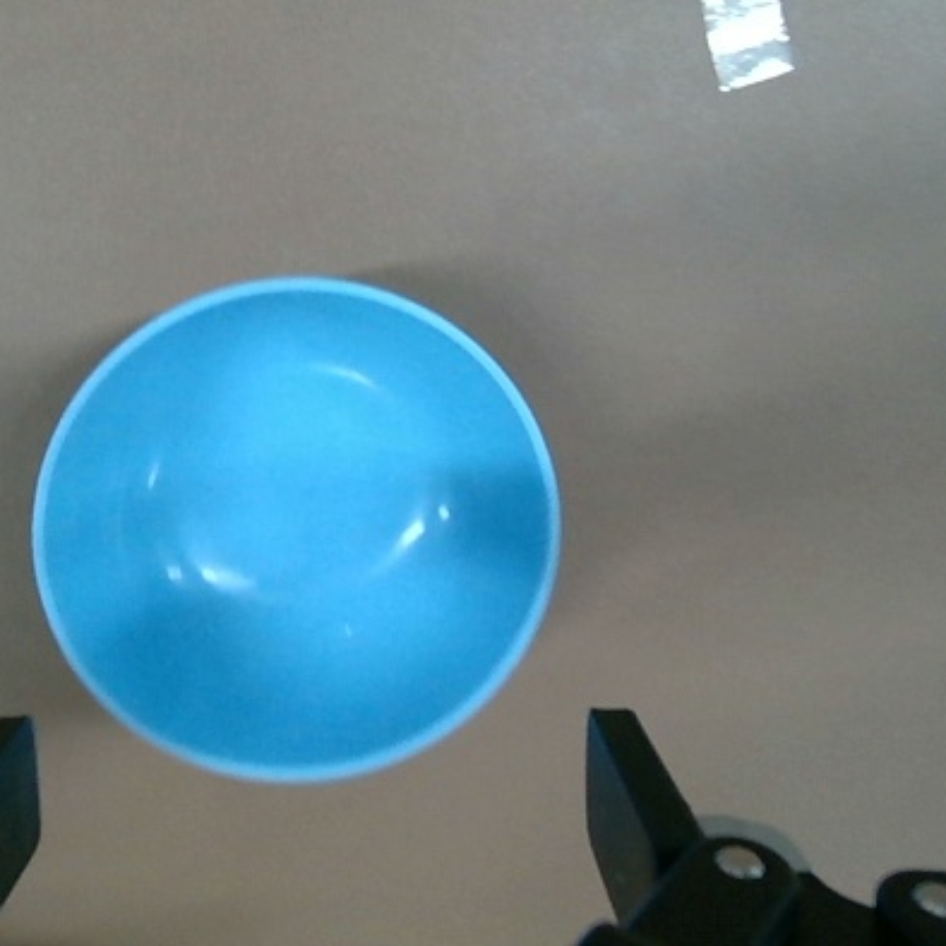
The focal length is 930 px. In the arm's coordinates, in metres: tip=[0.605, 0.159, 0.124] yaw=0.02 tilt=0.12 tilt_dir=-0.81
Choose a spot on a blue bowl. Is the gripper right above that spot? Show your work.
Blue bowl: pixel (296, 527)
Where the gripper would land: (307, 514)
Offset right in the image ≈ -0.004 m
Offset up in the image ≈ -0.004 m
Image right, in the arm's axes = (cos(yaw), sin(yaw)) = (cos(0.02), sin(0.02)) = (1.000, 0.020)
Image up, in the arm's axes = (-sin(yaw), cos(yaw)) = (-0.020, 1.000)
Move = offset right × image right + offset up × image up = -0.004 × (1.000, 0.020) + (-0.004) × (-0.020, 1.000) = (-0.004, -0.004) m
Target = tip + move = (0.605, 0.159) + (-0.004, -0.004) = (0.601, 0.155) m
Distance to move = √((-0.004)² + (-0.004)²) = 0.006 m
Lined up (within 0.02 m)? 0.006 < 0.02, so yes
